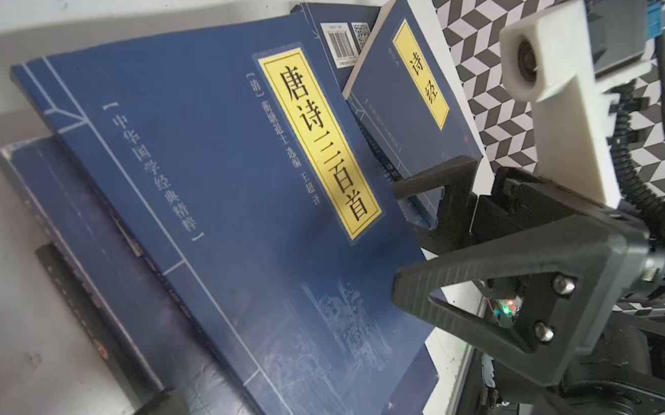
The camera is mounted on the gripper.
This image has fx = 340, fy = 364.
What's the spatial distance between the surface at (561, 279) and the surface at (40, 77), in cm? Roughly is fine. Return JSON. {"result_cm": 19}
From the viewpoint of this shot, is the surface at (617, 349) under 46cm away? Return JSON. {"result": true}
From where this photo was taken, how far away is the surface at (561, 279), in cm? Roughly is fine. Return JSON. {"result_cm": 13}
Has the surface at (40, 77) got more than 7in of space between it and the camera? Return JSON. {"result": false}
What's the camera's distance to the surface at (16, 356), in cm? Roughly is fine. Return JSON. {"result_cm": 11}
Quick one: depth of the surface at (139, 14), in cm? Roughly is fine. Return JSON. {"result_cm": 18}
